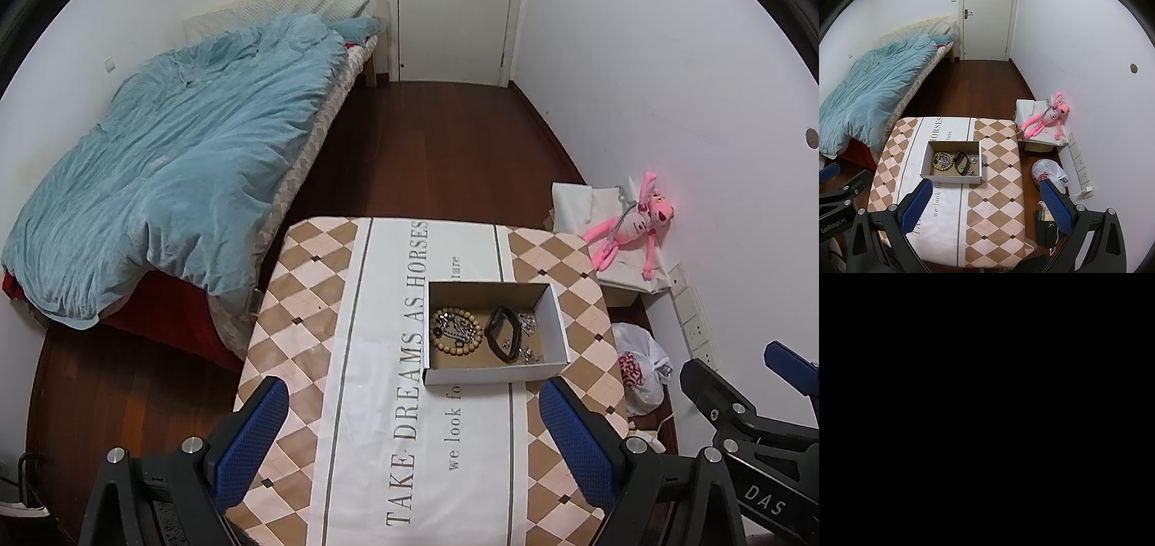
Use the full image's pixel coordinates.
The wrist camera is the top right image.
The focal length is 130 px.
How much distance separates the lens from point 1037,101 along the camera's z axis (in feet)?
3.316

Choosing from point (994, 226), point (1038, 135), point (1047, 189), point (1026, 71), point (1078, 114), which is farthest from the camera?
point (1026, 71)

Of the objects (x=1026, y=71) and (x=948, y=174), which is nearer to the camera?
(x=948, y=174)

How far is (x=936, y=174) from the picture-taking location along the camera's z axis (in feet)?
1.335

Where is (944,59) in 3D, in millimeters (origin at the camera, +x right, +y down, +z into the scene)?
(-769, -1549, 1986)

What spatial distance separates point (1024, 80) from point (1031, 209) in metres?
1.537

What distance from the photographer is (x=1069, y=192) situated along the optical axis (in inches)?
28.27

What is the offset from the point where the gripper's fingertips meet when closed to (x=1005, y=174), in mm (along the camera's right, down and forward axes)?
(66, 70, 296)

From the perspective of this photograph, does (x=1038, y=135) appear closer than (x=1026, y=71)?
Yes

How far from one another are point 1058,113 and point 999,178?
655 mm

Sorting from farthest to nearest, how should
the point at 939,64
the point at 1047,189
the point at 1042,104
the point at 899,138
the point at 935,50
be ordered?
the point at 939,64 > the point at 935,50 > the point at 1042,104 > the point at 899,138 > the point at 1047,189

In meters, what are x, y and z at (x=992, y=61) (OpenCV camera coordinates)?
(0.128, -1.513, 2.079)

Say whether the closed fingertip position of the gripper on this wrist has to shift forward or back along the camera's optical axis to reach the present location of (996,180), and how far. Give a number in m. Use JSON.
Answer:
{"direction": "forward", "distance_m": 0.282}

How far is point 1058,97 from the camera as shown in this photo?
79.5 centimetres

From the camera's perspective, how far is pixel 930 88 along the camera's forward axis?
4.776 ft

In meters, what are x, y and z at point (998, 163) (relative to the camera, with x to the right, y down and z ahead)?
(0.044, 0.074, 0.447)

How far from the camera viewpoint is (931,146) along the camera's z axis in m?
0.422

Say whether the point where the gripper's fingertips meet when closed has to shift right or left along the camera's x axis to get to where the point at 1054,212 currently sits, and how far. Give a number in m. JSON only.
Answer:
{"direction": "right", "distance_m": 0.049}

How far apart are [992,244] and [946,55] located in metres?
2.601

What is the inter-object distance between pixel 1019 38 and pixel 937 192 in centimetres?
213.7

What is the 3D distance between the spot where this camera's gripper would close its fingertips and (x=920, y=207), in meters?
0.072

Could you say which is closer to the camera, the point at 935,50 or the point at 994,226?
the point at 994,226

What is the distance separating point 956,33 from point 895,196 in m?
2.319

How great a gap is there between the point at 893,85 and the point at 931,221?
71.7 cm

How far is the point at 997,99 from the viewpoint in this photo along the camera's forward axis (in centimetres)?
137.0

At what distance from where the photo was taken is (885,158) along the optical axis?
42.1 cm

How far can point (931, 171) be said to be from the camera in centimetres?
41.0
